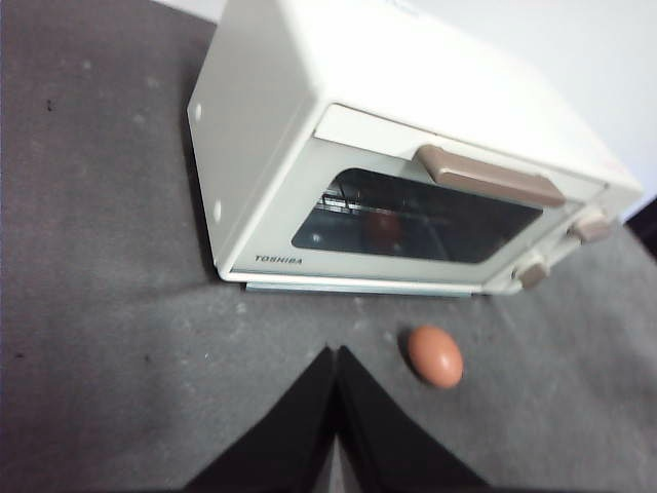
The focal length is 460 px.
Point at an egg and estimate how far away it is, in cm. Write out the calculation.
Pixel: (434, 353)
Edge pixels: (421, 327), (451, 387)
Size in pixels = sqrt((451 - 421)**2 + (387 - 327)**2) = 67 px
True size ~ 5.8 cm
Distance from the camera = focal length * true size / size in pixels = 460 * 5.8 / 67 = 39.8 cm
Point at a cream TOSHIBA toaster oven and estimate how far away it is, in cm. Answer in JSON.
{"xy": [380, 153], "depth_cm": 29.2}
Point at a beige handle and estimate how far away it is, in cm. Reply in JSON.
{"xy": [450, 169], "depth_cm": 28.9}
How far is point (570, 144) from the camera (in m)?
0.400
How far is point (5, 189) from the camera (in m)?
0.345
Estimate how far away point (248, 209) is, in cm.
30.9
